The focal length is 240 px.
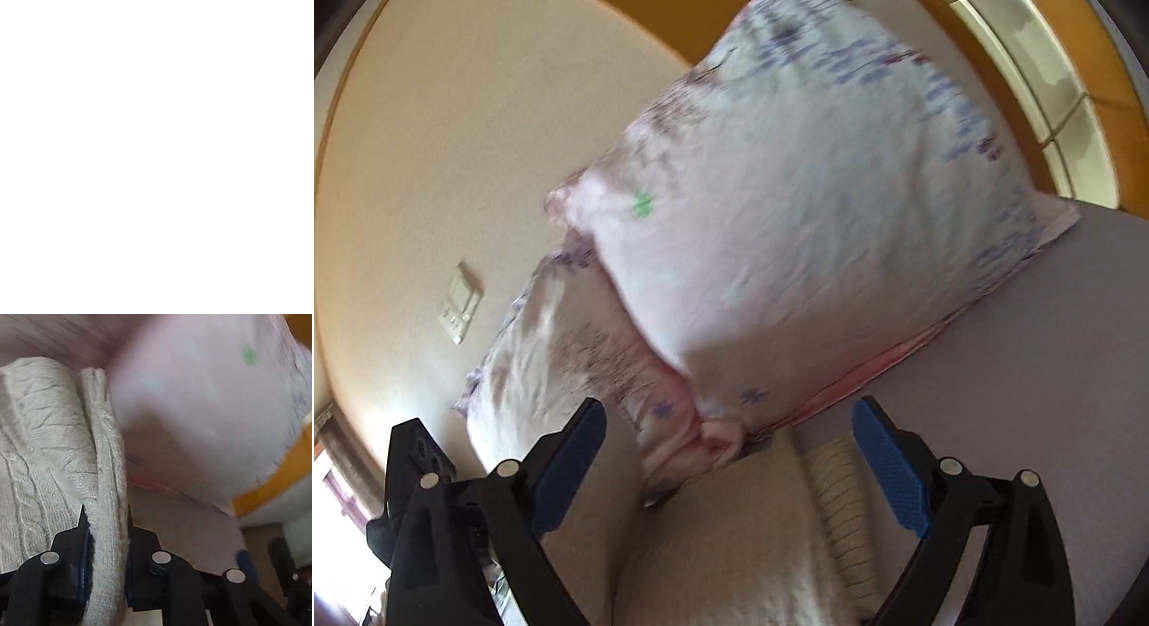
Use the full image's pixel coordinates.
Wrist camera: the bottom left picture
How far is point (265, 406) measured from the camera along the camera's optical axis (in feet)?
0.97

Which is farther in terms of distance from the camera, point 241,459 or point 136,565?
point 241,459

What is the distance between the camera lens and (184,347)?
22.4cm

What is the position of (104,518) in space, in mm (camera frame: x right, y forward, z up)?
(-19, 89, -18)

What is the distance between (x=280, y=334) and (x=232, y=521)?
0.46 m

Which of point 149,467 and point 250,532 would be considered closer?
point 149,467

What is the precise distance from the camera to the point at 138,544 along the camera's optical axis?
0.09 metres

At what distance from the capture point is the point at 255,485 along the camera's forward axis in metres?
0.46

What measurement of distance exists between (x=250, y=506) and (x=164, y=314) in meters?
1.58

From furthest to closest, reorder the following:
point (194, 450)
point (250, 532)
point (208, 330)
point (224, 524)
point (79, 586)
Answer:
1. point (250, 532)
2. point (224, 524)
3. point (194, 450)
4. point (208, 330)
5. point (79, 586)

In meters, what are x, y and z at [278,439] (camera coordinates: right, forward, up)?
(0.206, 0.364, 0.045)

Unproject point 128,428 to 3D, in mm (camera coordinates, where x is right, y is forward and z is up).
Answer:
(-30, 263, 46)

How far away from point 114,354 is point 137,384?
42 mm

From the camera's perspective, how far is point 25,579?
0.06 m

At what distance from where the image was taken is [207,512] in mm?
529

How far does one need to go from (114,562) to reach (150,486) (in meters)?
0.34

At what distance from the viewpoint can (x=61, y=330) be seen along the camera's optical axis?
161 mm

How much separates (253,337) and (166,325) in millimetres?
108

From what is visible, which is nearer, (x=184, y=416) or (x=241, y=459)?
(x=184, y=416)

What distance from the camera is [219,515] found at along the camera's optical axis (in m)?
0.56

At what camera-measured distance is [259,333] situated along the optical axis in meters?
0.24

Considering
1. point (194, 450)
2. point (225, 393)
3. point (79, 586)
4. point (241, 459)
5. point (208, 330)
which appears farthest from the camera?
point (241, 459)
